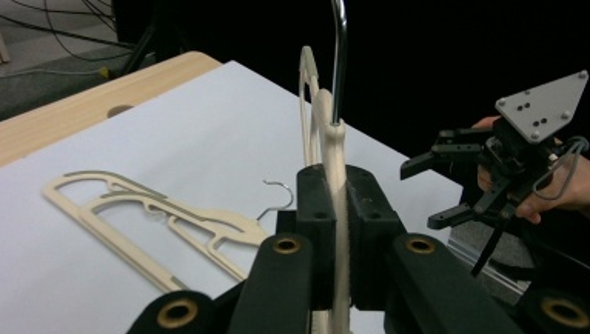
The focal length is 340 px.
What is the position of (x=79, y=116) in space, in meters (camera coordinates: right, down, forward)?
(-0.319, -0.075, 0.501)

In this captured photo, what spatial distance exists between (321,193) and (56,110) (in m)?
0.552

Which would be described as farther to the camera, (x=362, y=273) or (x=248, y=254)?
(x=248, y=254)

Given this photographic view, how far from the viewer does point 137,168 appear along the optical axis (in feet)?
1.431

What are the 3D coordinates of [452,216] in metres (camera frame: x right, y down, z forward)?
(0.154, 0.048, 0.322)

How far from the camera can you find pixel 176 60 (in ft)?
2.187

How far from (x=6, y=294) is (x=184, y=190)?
0.629 feet

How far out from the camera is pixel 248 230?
40.9cm

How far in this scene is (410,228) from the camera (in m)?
0.479

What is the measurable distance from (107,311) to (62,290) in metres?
0.048

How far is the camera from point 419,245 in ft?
0.237

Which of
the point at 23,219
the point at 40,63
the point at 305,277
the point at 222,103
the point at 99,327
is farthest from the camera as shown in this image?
the point at 40,63

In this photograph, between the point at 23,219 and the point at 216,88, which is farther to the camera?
the point at 216,88

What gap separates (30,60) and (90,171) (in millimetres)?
1491

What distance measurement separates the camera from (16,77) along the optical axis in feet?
4.605

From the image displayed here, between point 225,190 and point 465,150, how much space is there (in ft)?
0.972

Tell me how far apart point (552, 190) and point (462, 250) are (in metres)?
1.056

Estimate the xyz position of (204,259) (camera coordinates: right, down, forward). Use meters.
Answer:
(-0.101, 0.103, 0.374)

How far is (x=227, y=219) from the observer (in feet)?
1.354

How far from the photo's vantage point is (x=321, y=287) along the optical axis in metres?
0.080

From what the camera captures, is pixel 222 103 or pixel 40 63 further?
pixel 40 63

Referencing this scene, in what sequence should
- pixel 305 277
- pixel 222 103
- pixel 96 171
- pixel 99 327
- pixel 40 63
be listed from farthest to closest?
1. pixel 40 63
2. pixel 222 103
3. pixel 96 171
4. pixel 99 327
5. pixel 305 277

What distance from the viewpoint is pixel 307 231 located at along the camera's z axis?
3.09 inches
